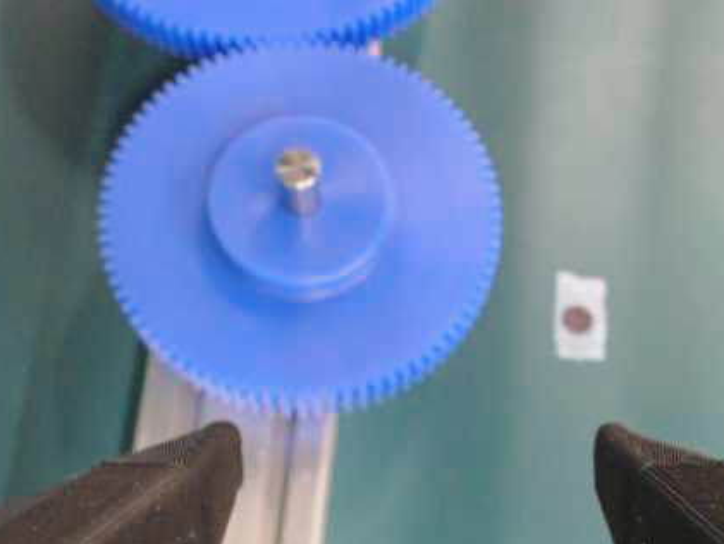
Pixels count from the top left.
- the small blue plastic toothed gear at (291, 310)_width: 12.3 centimetres
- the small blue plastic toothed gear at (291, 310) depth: 32.8 centimetres
